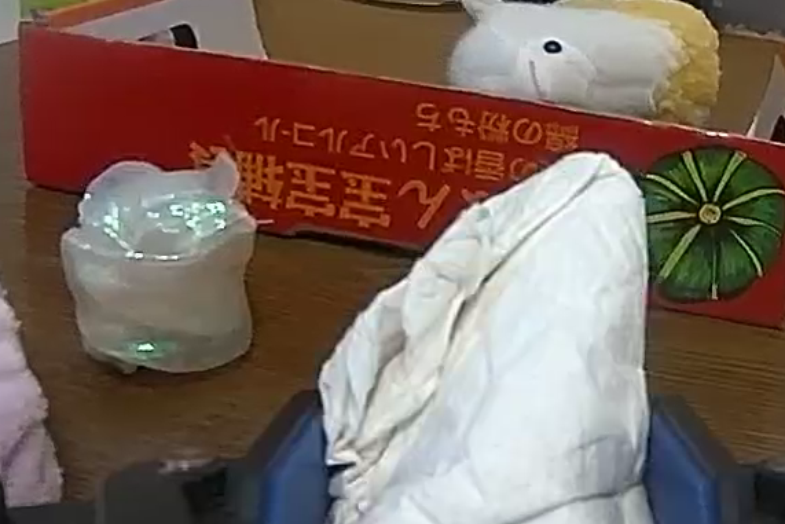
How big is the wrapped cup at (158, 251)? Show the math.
Real size ~ 6.4 cm
Opposite edges: (145, 161), (177, 375)
Size in the image = sqrt((177 - 145)**2 + (375 - 161)**2) = 216 px
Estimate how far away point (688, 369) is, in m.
0.334
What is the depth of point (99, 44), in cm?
38.8
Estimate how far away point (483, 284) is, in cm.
15.0
